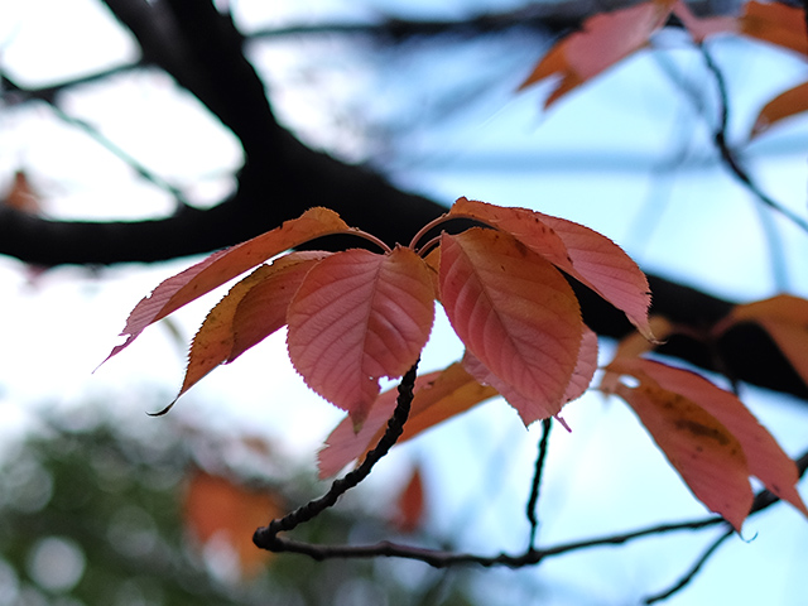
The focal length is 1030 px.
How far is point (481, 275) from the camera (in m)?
0.341
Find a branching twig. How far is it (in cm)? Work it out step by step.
Position in the image: (470, 558)
Opposite edges: (254, 539), (777, 501)
Size in pixels = √((777 - 254)² + (539 - 501)²) = 524 px
Real size ≈ 22.8 cm
Distance from the camera = focal length · real size / size in pixels = 1030 · 22.8 / 524 = 44.8 cm
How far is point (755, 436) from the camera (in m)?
0.428
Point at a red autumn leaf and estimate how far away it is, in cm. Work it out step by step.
Position in the image: (225, 268)
Opposite edges: (106, 359), (333, 212)
Size in pixels = √((333 - 106)² + (359 - 212)²) = 270 px
Real size ≈ 8.8 cm
Distance from the camera = focal length · real size / size in pixels = 1030 · 8.8 / 270 = 33.6 cm
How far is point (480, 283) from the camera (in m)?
0.341
